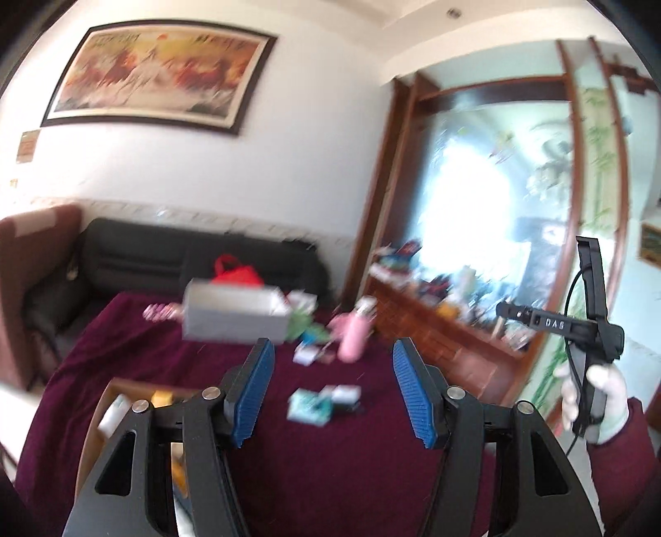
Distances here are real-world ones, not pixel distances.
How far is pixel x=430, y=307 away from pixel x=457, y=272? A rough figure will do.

0.3 m.

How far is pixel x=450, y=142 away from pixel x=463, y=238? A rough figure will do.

0.7 m.

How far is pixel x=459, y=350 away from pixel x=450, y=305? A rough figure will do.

0.2 m.

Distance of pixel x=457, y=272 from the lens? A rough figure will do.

1.3 m.

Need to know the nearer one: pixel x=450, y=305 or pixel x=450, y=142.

Pixel x=450, y=305.

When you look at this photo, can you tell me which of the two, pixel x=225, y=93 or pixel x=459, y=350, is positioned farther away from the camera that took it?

Pixel x=225, y=93.

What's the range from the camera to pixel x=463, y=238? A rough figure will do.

1.3 m.

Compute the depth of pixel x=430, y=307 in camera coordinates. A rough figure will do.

1.2 m.

